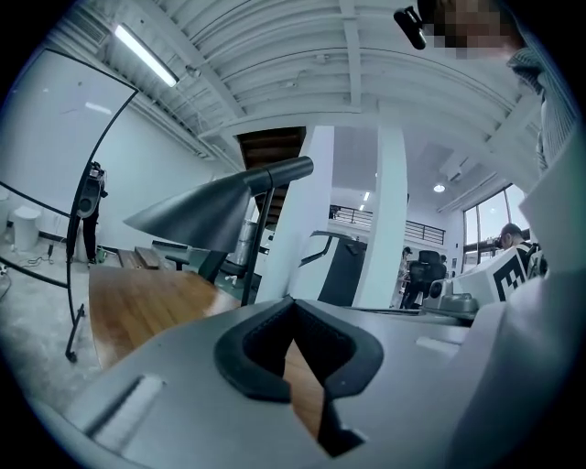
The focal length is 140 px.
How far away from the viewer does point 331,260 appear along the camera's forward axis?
53.85 inches

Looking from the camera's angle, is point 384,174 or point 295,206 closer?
point 384,174

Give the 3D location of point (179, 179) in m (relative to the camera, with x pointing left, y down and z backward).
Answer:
(2.606, -1.216, -2.489)

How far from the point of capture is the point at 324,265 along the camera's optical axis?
1.386m

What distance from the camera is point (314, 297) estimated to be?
1.330 m

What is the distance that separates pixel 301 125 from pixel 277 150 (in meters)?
0.716

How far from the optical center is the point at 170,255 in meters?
2.255

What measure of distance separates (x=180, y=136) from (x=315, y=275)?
3.432 metres

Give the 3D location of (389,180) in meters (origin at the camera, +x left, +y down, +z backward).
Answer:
(-0.755, -0.410, -0.931)

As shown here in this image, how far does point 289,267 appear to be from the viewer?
172.0 cm

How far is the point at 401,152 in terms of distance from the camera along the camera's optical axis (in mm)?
939

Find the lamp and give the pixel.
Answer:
(206,214)

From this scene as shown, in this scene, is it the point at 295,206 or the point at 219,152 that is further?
the point at 219,152

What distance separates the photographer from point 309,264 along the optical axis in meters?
1.467

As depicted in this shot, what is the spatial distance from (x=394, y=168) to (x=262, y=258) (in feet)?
6.749

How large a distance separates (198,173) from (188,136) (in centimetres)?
105.0

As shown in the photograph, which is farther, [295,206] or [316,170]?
[316,170]

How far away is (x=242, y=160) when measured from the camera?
9.665ft
